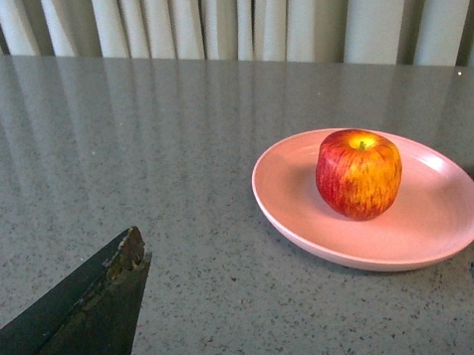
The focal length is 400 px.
Q1. I'm wondering whether the apple @ column 359, row 167 is less wide than 100 mm.
A1. Yes.

